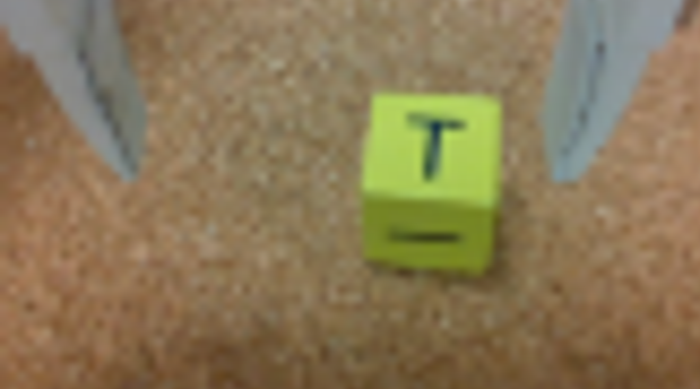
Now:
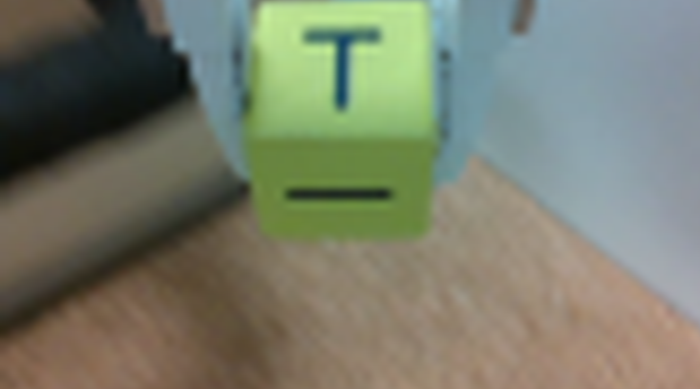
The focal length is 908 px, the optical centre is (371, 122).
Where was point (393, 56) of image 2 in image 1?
moved
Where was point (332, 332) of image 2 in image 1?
out of view
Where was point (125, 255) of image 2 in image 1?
out of view
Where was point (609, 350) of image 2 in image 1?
out of view
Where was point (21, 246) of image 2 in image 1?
out of view
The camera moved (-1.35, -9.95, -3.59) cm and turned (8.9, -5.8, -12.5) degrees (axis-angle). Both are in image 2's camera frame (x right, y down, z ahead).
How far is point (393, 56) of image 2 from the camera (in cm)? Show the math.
In image 1: it moved, so can't triangulate
Depth ≈ 17.5 cm
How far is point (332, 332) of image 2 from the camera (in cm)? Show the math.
In image 1: out of view, so can't triangulate
Depth ≈ 37.0 cm
